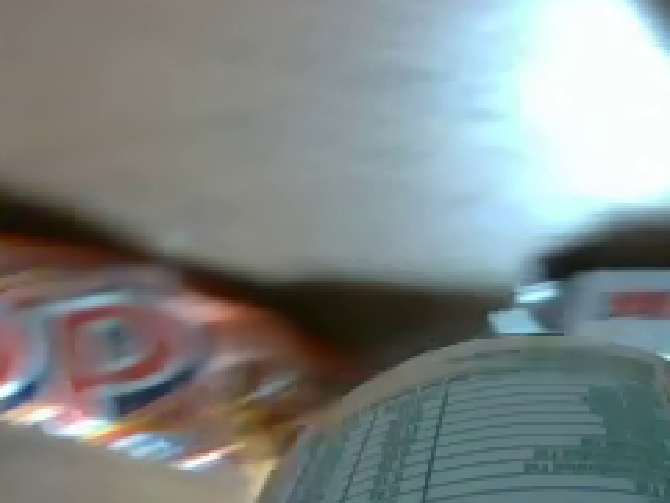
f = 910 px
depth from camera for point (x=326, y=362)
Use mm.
203 mm.
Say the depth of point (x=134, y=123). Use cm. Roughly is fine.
19 cm.
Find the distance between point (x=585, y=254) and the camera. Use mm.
161 mm.
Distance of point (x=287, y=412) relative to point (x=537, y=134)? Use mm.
84 mm.
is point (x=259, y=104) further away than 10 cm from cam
Yes.
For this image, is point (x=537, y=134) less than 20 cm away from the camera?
Yes.
